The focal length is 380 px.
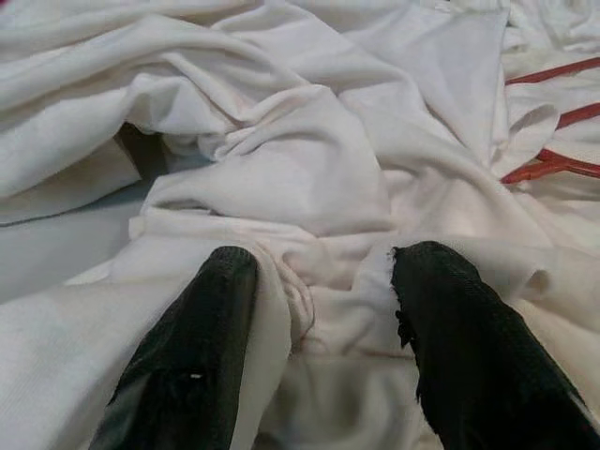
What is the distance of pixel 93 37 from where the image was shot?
15.8cm

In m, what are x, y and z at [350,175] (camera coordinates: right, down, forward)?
(0.018, -0.017, 0.136)

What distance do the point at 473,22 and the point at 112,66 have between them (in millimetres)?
148

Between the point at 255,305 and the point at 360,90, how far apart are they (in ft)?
0.333

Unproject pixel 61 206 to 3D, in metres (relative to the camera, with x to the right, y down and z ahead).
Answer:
(-0.113, -0.007, 0.177)

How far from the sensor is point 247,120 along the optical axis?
0.155m

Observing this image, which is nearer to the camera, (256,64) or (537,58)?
(256,64)

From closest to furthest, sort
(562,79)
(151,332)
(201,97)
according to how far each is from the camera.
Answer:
1. (151,332)
2. (201,97)
3. (562,79)

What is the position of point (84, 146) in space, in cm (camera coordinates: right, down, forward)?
(-9.0, -3.1, 15.7)

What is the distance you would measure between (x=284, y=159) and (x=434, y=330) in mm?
86

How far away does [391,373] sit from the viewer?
4.54 inches

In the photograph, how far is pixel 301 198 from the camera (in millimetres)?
137

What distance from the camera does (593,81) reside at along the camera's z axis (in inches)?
10.81

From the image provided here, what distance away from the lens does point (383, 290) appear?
0.365ft

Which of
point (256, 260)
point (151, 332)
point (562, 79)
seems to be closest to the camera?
point (151, 332)

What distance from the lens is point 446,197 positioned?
12.8cm

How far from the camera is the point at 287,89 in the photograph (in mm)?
158

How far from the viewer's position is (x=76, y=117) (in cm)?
15.4

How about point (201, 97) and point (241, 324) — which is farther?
point (201, 97)

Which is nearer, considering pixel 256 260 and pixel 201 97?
pixel 256 260

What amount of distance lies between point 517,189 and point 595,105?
0.103m

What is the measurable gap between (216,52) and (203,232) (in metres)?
0.074

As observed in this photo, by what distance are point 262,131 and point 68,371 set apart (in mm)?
105
